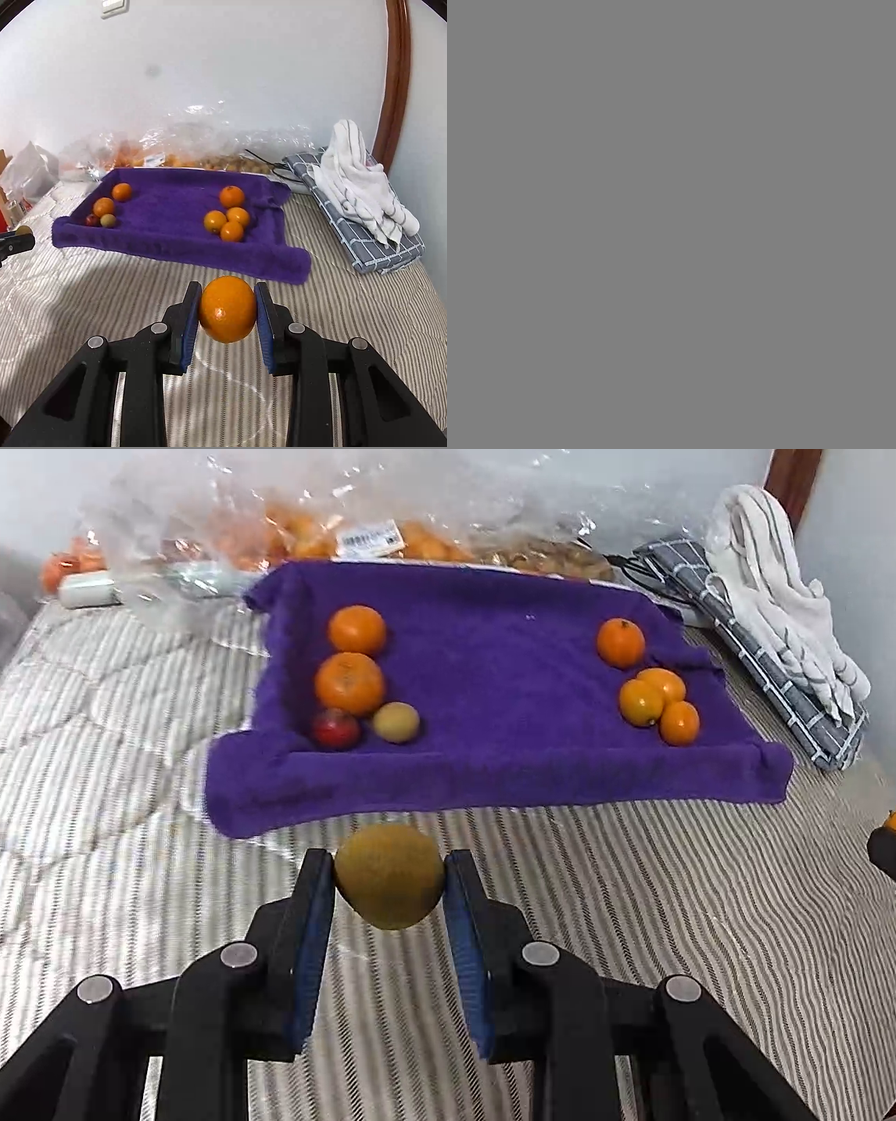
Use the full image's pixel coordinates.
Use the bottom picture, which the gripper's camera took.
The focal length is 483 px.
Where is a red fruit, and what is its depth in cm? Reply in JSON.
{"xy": [335, 729], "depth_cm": 26.0}
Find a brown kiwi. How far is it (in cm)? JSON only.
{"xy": [389, 884], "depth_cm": 11.1}
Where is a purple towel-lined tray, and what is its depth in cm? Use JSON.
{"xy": [497, 781], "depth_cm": 24.5}
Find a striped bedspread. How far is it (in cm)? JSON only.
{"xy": [83, 824], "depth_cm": 22.2}
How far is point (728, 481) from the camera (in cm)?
49.3
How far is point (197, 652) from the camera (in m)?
0.328
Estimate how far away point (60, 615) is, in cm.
35.0
